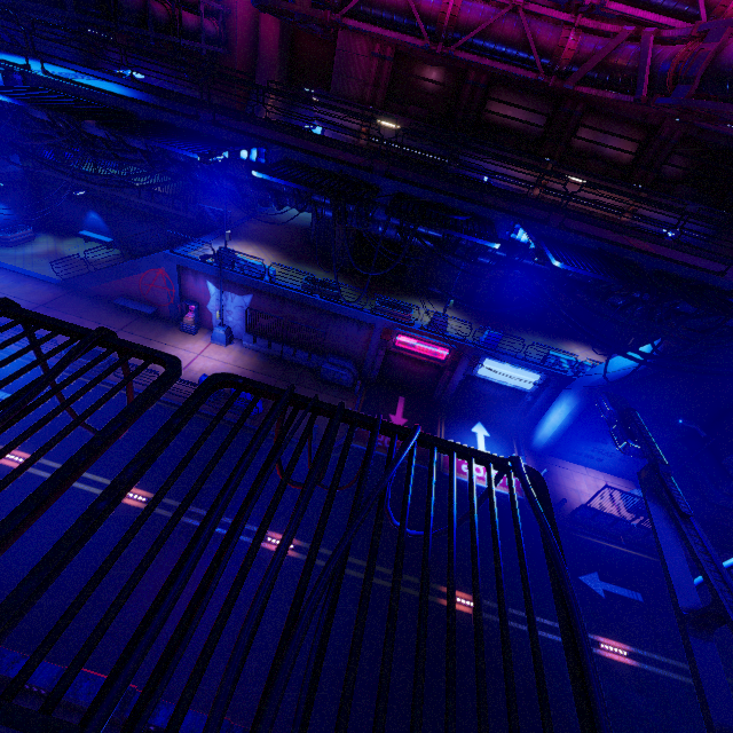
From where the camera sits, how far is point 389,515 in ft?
13.1

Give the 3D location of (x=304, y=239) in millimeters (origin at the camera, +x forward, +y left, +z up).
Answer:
(28078, 4782, 9696)

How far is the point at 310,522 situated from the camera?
1559cm

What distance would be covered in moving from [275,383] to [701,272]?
18.8 metres

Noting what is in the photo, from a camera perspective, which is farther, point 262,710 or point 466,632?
point 466,632

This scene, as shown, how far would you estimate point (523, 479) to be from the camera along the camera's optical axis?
9.46 ft

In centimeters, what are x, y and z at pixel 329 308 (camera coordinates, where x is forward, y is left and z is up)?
(2092, 212, 330)

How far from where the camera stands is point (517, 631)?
14102 millimetres

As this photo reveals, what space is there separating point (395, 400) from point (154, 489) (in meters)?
13.5

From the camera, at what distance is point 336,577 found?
2.02m

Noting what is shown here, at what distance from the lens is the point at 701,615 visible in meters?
2.21

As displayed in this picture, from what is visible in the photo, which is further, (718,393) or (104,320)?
(104,320)

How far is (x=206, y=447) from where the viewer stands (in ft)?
56.7

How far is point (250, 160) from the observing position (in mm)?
10211

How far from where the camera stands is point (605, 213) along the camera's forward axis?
67.1 feet

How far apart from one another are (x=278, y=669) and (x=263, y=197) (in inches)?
585

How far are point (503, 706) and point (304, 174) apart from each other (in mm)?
18209

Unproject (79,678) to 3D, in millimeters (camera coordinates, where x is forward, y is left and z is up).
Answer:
(2584, 2023, -2200)

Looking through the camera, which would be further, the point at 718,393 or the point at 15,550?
the point at 718,393

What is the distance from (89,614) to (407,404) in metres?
16.9

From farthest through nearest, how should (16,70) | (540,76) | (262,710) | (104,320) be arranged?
(104,320) → (540,76) → (16,70) → (262,710)

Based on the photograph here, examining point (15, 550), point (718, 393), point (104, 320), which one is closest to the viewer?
point (15, 550)

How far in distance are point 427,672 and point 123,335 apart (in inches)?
885
